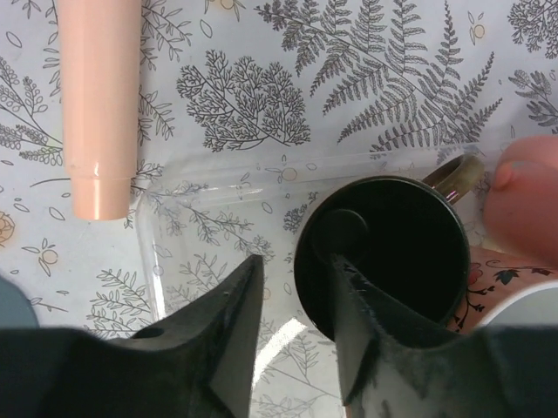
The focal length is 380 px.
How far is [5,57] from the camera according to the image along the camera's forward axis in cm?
18.5

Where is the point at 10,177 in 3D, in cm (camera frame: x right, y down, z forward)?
(-13.4, -1.6, 19.4)

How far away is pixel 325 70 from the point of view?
8.25 inches

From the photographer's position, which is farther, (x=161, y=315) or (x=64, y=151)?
(x=161, y=315)

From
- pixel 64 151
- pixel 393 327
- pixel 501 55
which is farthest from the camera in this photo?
pixel 501 55

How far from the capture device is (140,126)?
0.199 meters

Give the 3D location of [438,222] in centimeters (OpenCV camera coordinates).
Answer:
(6.0, 0.5, 14.0)

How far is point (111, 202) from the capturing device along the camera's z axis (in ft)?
0.592

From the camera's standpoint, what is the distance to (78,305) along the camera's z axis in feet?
0.690

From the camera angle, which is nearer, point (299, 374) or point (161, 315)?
point (161, 315)

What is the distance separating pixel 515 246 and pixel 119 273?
0.220 metres

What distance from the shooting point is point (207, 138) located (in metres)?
0.206

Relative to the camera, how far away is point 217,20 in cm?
19.6

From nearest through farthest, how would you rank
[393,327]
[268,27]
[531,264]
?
[393,327], [531,264], [268,27]

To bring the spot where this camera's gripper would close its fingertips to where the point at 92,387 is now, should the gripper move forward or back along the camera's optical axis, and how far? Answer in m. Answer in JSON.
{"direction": "back", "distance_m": 0.115}

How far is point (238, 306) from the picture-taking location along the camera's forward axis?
9.0 centimetres

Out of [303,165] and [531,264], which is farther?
[303,165]

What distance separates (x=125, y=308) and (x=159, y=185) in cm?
7.3

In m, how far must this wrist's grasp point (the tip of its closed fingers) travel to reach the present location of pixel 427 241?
0.054

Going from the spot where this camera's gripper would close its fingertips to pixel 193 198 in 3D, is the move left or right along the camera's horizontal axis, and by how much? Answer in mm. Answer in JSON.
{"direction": "left", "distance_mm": 53}

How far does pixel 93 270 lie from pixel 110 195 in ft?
0.176

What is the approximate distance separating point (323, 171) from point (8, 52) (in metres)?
0.166

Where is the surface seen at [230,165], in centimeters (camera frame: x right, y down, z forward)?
(-2.6, -2.4, 21.0)

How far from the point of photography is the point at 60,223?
7.93 inches

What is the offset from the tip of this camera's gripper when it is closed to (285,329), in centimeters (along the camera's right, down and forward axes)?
(-0.2, 5.5, 8.4)

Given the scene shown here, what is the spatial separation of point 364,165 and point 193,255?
112mm

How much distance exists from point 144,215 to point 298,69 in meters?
0.116
